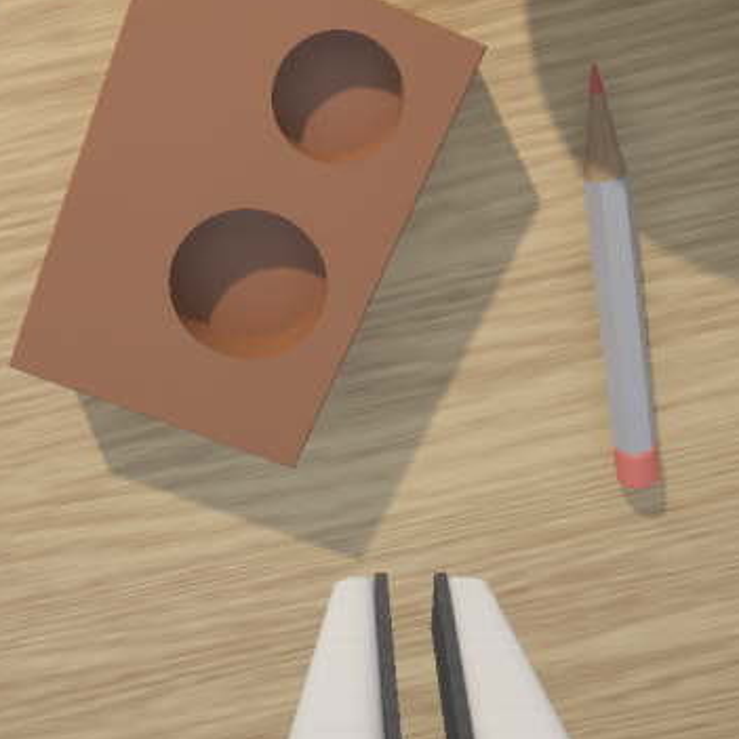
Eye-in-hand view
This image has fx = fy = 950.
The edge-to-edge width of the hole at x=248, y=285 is 3cm.
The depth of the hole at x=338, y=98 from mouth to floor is 1cm.
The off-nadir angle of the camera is 24 deg.
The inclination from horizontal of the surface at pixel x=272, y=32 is 0 deg.
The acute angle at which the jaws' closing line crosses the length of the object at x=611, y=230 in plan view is 79 deg.
